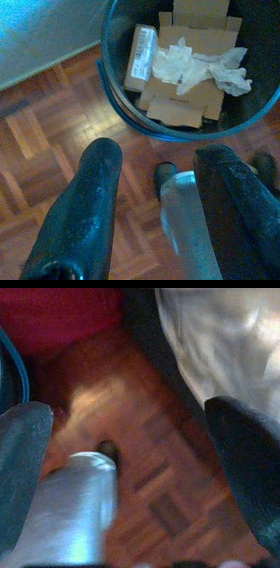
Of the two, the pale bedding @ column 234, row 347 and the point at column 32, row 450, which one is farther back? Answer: pale bedding @ column 234, row 347
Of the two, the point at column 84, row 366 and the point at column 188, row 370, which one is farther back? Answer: point at column 84, row 366
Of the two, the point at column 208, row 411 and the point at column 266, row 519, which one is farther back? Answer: point at column 208, row 411
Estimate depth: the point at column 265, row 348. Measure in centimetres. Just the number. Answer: 28.2
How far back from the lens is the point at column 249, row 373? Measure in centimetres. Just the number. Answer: 31.9
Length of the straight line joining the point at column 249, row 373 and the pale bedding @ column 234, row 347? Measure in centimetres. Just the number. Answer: 4.2
